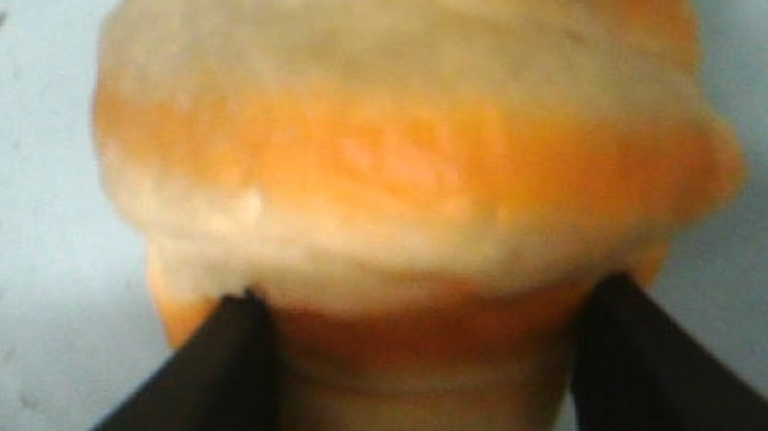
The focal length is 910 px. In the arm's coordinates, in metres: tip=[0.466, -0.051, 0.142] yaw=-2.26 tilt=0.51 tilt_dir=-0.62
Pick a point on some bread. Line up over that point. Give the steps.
Bread: pixel (403, 105)
Spot straight below the gripper: (436, 353)
Gap right in the image ≈ -0.002 m
Gap up in the image ≈ 0.027 m
Image right, in the arm's axes = (cos(yaw), sin(yaw)) = (cos(-2.26), sin(-2.26)) = (-0.636, -0.772)
Image up, in the arm's axes = (-sin(yaw), cos(yaw)) = (0.772, -0.636)
Move = gap right · image right + gap up · image up = -0.002 · (-0.636, -0.772) + 0.027 · (0.772, -0.636) = (0.022, -0.016) m
Target = tip + move = (0.466, -0.051) + (0.022, -0.016) = (0.488, -0.067) m
Length of the move = √(0.022² + (-0.016)²) = 0.027 m
Lined up before moving (within 0.02 m)? 0.027 ≥ 0.02, so no
